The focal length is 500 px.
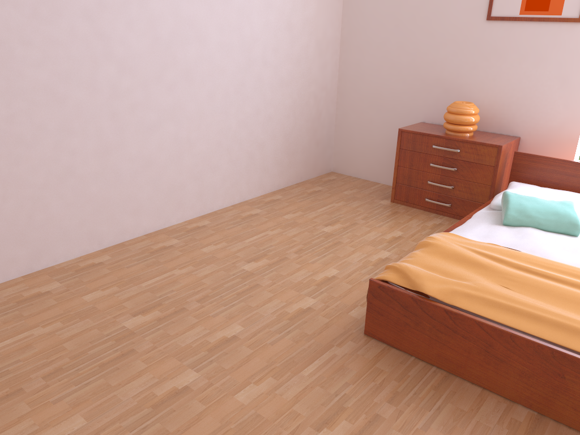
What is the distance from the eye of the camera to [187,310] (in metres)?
2.55

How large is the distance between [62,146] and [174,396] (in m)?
1.62

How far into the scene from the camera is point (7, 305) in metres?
2.54

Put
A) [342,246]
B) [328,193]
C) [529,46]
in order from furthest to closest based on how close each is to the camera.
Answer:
[328,193] > [529,46] > [342,246]

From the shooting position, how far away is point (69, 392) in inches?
77.3

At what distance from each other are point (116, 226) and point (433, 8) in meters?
2.93

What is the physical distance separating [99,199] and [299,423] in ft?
6.33

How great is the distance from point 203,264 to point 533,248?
1.84 m

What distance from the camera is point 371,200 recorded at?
423 cm

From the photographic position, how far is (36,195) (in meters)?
2.77

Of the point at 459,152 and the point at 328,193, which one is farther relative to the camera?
the point at 328,193

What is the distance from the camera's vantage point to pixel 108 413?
6.13ft

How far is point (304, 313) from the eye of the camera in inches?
101

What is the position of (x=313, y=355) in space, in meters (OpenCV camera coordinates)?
(0.10, 0.61, 2.23)

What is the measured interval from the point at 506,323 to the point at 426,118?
2623 millimetres

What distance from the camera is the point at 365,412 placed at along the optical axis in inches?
75.5

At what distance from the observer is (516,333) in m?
1.92

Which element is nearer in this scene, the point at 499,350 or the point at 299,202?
the point at 499,350

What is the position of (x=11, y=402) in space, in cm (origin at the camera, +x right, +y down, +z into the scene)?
(-106, 70, 191)

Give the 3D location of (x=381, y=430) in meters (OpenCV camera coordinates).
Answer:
(0.33, 0.78, 1.83)

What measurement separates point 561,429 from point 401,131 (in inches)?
101

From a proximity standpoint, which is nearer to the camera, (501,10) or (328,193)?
(501,10)

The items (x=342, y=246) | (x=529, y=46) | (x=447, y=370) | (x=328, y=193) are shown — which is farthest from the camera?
(x=328, y=193)
